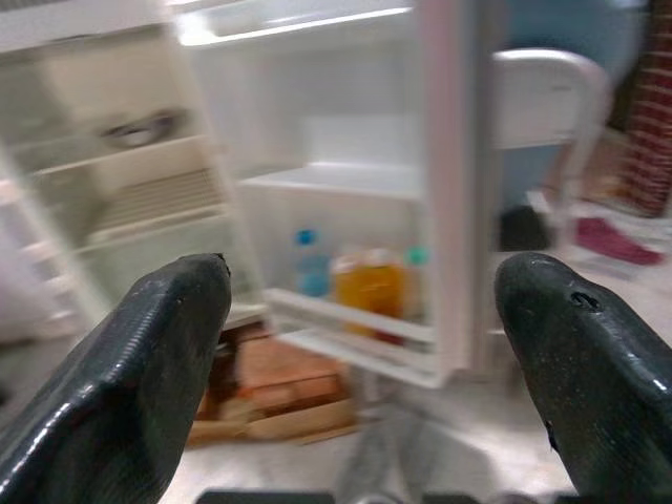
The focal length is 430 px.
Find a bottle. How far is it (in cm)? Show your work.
Pixel: (313, 263)
Edge pixels: (298, 263), (328, 262)
Size in the image = √((328 − 298)² + (263 − 262)²) = 30 px
True size ≈ 5.4 cm
Depth = focal length × true size / size in the image = 430 × 5.4 / 30 = 77.4 cm
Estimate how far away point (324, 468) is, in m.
0.90
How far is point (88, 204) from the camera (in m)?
0.85
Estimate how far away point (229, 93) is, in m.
0.63
